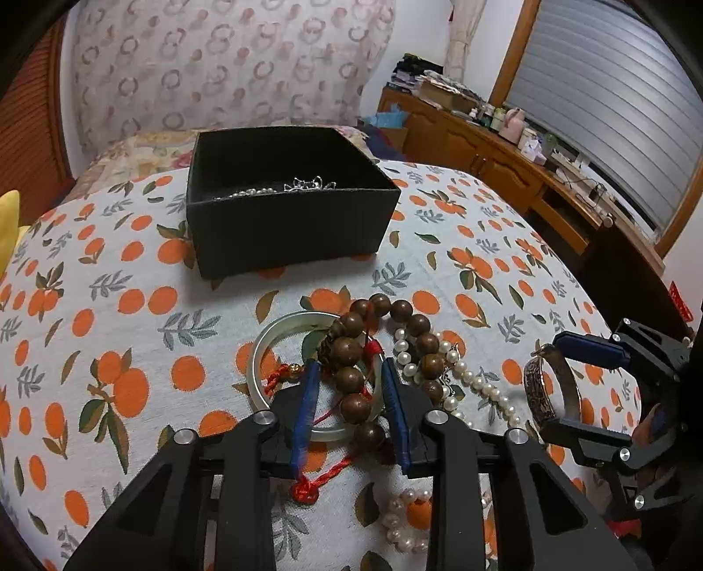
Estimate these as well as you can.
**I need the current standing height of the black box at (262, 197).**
Its top is 5.7 centimetres up.

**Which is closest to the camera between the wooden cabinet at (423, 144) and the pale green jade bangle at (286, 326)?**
It looks like the pale green jade bangle is nearer.

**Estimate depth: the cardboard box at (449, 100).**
Estimated at 127.3 centimetres.

